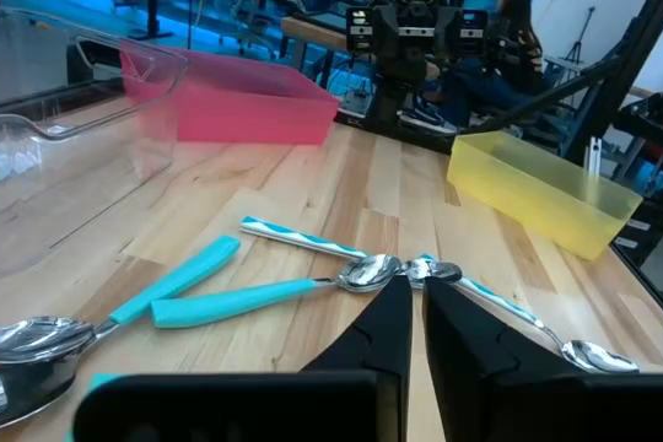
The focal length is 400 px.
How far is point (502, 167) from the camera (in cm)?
54.2
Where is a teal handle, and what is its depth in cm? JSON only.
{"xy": [199, 268], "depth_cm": 28.0}
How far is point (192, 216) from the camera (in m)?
0.35
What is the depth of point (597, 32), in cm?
434.9
